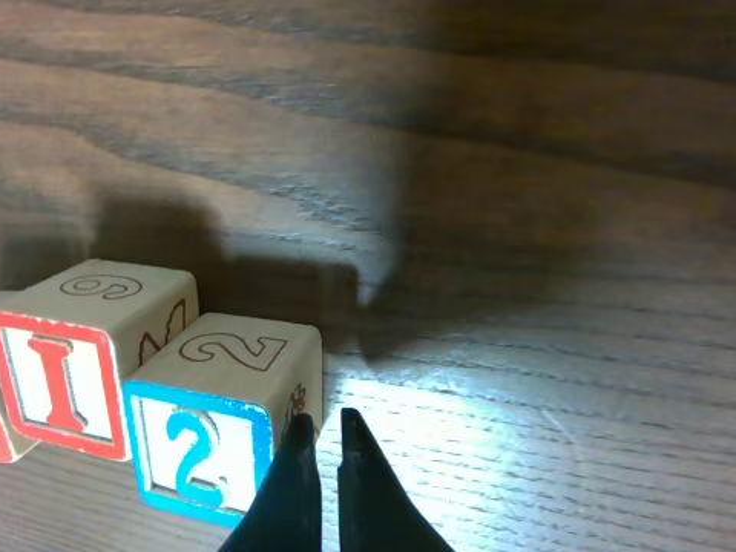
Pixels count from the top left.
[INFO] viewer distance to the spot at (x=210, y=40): 9.2 cm
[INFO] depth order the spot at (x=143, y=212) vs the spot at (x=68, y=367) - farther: the spot at (x=143, y=212)
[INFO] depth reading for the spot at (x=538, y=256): 9.5 cm
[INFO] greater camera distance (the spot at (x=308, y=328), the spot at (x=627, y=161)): the spot at (x=308, y=328)
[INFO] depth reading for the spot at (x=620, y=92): 8.3 cm
